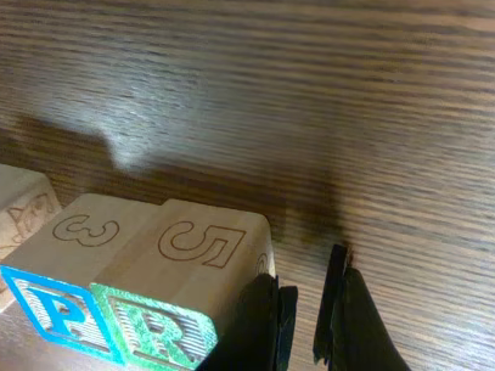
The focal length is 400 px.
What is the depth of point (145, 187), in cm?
10.9
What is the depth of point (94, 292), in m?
0.084
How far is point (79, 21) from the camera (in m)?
0.088
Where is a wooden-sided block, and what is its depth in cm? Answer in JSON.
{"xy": [51, 268], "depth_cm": 9.0}
